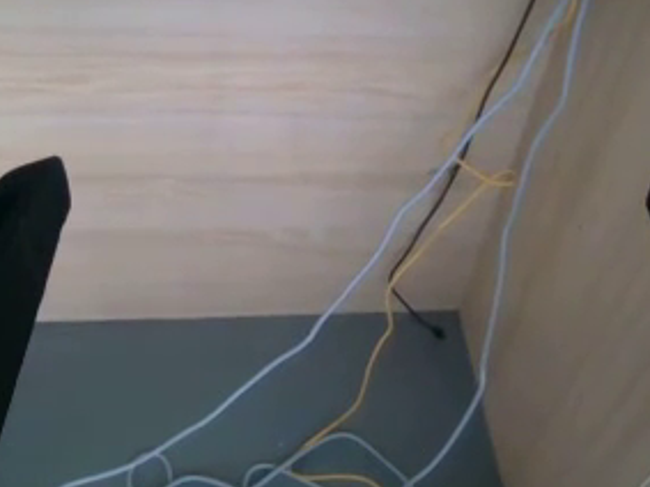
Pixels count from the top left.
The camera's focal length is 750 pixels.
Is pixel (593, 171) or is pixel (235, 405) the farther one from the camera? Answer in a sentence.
Of pixel (593, 171) and pixel (235, 405), the one with the larger depth is pixel (235, 405).
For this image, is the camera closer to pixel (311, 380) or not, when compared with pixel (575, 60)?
No.
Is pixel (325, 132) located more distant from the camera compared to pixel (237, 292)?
No.
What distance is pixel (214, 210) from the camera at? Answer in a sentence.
Pixel (214, 210) has a depth from the camera of 41.6 inches.
